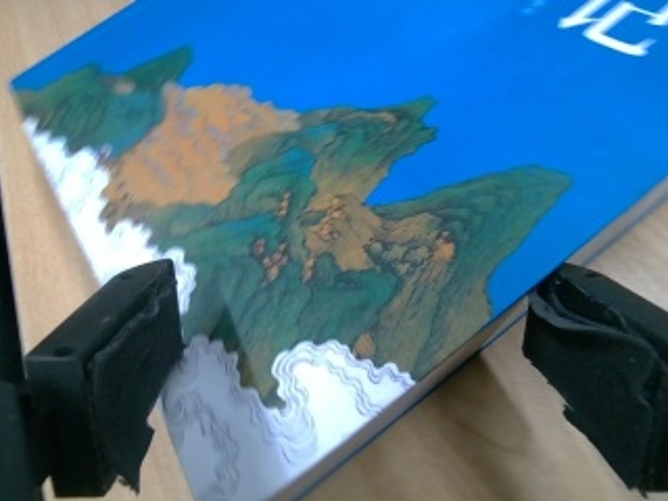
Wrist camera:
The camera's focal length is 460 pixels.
What's the distance to point (142,63) from the camera position? Answer in a sentence.
The camera is separated from point (142,63) by 14.8cm.

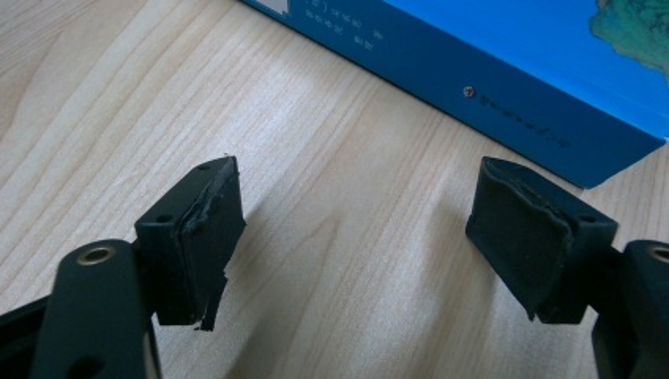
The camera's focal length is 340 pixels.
What's the distance to point (491,130) from the camera position? Answer in a sentence.
The camera is separated from point (491,130) by 11.4cm.

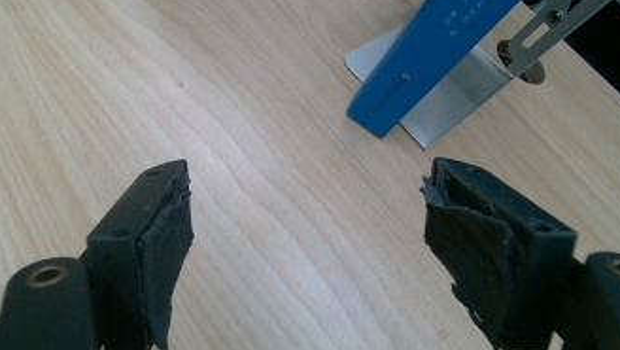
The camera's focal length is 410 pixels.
What's the distance to point (248,265) from the camera position? Answer in a sentence.
The camera is separated from point (248,265) by 19.3cm.

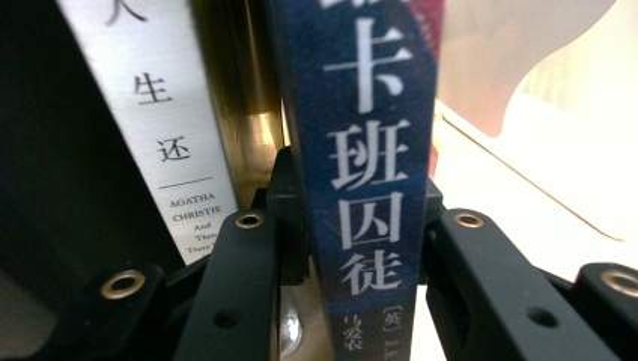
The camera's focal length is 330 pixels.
What's the distance to point (462,110) from the camera position? Answer in a sentence.
The camera is separated from point (462,110) by 20.8cm.

